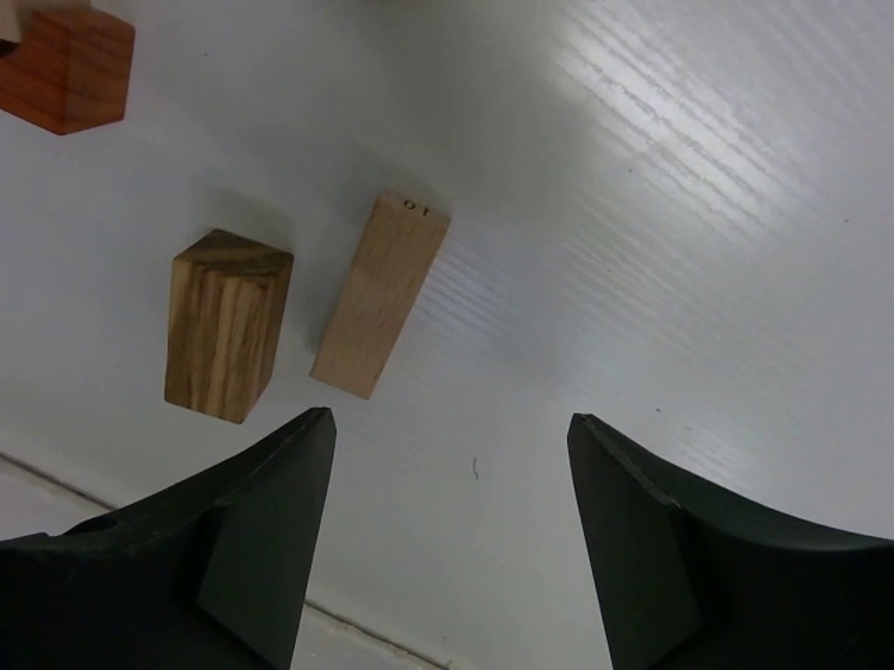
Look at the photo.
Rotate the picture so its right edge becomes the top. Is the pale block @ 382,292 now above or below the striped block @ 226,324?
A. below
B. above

B

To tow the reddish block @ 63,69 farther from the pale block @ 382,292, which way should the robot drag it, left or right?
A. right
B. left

B

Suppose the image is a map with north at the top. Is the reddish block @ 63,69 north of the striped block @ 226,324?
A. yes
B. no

A

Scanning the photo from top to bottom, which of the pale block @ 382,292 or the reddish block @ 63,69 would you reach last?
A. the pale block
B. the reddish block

A

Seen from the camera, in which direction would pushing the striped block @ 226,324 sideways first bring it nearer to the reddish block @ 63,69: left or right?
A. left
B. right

A

